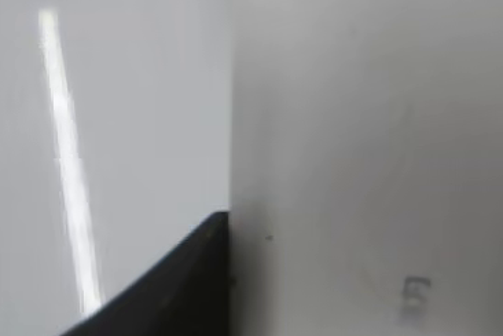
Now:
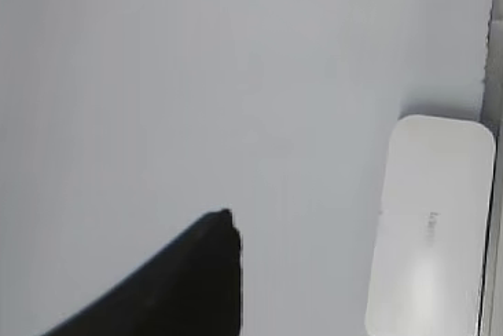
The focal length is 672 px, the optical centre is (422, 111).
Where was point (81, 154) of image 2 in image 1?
out of view
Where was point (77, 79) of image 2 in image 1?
out of view
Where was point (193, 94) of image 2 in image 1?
out of view
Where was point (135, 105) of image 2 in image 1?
out of view
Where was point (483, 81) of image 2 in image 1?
out of view
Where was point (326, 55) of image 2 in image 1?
out of view
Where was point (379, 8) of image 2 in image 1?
out of view
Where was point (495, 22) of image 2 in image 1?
out of view
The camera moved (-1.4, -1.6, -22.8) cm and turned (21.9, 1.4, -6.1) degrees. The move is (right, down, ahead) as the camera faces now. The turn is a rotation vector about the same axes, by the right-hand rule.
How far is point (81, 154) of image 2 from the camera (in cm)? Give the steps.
Same point in image 1: out of view, so can't triangulate
Depth by eye ≈ 43.3 cm
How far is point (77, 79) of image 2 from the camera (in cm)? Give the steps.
Same point in image 1: out of view, so can't triangulate
Depth by eye ≈ 43.9 cm
